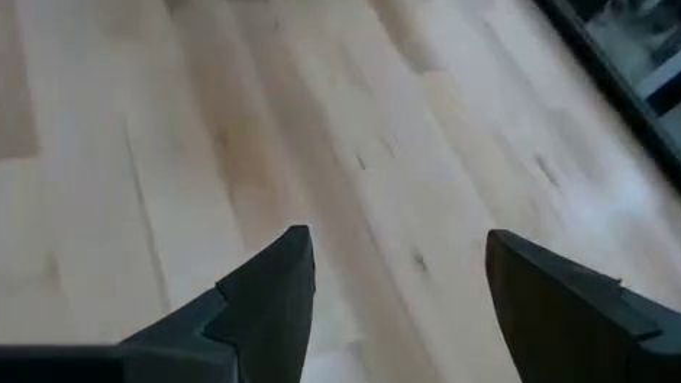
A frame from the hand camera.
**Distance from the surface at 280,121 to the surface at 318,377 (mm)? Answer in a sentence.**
The vector from the surface at 318,377 to the surface at 280,121 has a length of 161mm.

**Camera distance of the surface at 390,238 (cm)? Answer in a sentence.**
The distance between the lens and the surface at 390,238 is 29.7cm.

